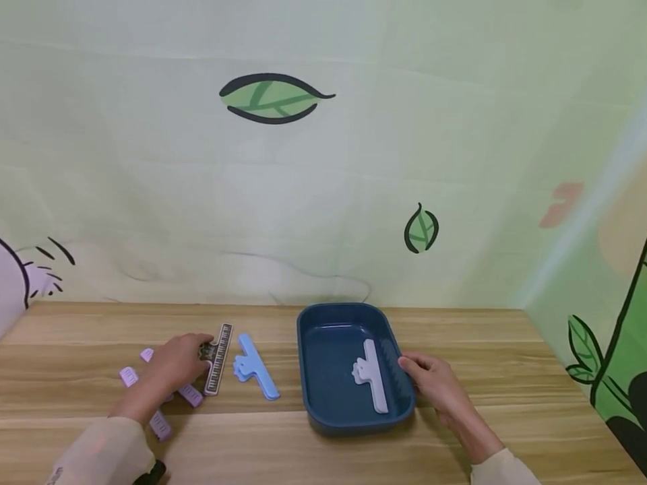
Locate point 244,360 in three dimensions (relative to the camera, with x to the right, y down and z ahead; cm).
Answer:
(-13.2, 21.9, 58.8)

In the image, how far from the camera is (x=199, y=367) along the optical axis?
52.4cm

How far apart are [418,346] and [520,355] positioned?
0.20m

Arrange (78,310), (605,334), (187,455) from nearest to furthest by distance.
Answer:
1. (187,455)
2. (605,334)
3. (78,310)

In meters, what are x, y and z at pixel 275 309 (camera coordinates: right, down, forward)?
(-0.098, 0.153, 0.721)

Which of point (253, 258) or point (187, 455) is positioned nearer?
point (187, 455)

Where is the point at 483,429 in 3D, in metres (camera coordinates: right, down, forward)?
(0.199, 0.260, 0.427)

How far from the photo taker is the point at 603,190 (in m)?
0.54

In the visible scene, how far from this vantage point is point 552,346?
67.8 centimetres

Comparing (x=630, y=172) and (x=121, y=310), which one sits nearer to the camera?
(x=630, y=172)

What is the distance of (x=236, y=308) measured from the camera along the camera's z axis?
2.342 feet

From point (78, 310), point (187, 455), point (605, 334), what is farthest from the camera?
point (78, 310)

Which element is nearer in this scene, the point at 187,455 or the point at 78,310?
the point at 187,455

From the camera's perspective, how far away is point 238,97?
0.44 m

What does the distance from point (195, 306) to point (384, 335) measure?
0.38m

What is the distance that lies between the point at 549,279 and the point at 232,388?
631 millimetres

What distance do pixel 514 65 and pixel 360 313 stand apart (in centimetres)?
49.5

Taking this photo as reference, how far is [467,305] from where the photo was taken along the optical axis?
29.37 inches

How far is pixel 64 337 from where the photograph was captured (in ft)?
2.06

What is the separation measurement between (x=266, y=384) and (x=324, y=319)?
0.514 feet

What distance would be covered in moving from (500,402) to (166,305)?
2.098ft

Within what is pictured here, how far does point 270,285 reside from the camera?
0.68m

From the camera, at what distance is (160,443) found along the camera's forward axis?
0.48 metres
